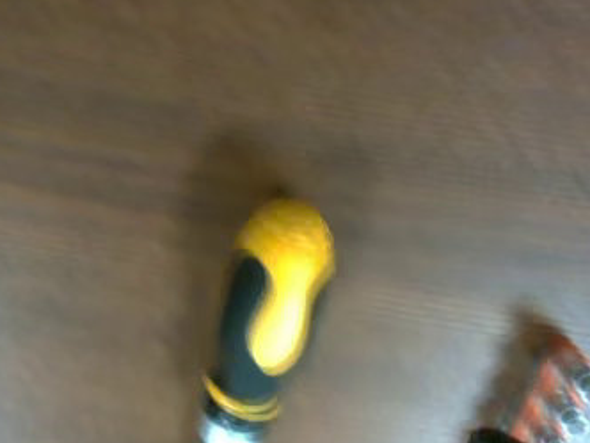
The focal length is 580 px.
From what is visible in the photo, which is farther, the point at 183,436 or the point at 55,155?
the point at 183,436

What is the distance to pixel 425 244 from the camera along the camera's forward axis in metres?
0.199

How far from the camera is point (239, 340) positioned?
16.7 centimetres

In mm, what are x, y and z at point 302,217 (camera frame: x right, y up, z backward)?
(2, 1, -169)

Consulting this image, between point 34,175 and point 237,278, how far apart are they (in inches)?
2.93

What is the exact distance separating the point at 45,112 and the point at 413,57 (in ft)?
0.372

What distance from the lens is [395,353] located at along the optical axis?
0.684 ft

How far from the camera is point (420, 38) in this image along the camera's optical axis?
0.597ft

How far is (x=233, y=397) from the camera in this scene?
0.574ft

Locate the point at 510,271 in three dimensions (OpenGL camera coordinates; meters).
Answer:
(0.070, -0.017, -0.205)

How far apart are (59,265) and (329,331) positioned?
9.6cm

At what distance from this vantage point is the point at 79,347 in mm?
194

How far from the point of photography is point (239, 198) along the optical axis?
0.615 ft

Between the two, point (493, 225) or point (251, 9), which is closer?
point (251, 9)

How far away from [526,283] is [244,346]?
0.330 ft

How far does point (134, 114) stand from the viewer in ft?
0.579

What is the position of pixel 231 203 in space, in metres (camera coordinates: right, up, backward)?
(-0.021, 0.006, -0.188)

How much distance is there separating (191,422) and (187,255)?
0.065m

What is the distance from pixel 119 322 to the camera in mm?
193

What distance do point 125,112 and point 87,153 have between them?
1.8 centimetres

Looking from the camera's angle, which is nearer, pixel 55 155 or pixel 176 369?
pixel 55 155
